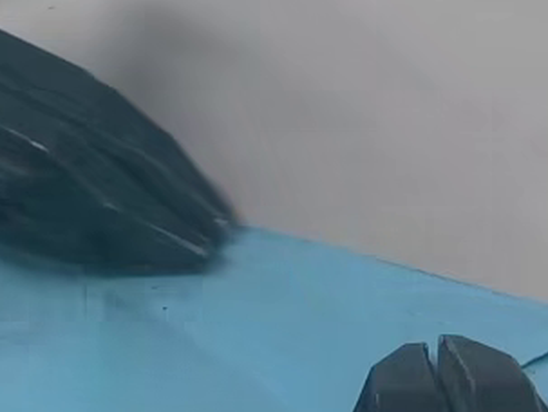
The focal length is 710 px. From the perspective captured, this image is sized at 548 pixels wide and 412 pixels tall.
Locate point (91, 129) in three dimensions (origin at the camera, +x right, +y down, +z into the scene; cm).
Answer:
(-2.9, -1.2, 12.2)

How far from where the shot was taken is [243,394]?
0.345ft

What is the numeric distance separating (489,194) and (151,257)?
5.9 centimetres

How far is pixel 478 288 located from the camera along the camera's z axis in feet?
0.350

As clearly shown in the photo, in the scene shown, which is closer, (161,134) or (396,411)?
(396,411)

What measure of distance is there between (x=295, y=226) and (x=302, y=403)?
0.112 ft

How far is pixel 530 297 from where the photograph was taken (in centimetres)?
10.3

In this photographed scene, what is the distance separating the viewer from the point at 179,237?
12.2 centimetres

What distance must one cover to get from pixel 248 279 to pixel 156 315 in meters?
0.017

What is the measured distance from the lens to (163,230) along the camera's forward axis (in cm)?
12.1

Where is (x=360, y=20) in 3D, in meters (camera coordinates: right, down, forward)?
(0.019, -0.040, 0.159)

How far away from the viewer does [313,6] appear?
0.167 meters

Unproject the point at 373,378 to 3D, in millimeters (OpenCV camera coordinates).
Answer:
(11, 19, 78)

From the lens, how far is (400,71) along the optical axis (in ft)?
0.474

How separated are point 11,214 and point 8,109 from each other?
1.7cm

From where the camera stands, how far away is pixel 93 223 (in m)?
0.121

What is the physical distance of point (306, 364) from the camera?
0.348 ft

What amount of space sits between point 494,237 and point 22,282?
0.082 meters

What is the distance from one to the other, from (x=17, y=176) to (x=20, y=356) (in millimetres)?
30

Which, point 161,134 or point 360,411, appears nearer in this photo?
point 360,411
